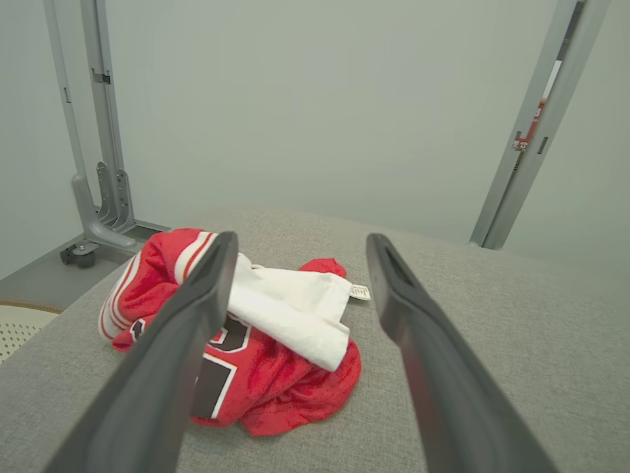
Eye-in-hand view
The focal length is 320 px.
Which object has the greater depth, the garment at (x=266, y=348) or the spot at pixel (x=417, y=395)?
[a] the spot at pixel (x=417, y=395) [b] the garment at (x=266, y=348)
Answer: b
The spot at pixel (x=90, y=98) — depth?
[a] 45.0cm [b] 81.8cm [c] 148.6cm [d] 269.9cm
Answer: b
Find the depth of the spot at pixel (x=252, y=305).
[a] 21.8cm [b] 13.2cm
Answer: a
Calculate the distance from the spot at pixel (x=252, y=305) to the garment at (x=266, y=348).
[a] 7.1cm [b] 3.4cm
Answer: b
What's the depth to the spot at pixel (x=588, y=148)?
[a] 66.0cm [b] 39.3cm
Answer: a
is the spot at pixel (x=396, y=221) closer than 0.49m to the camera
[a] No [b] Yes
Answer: a
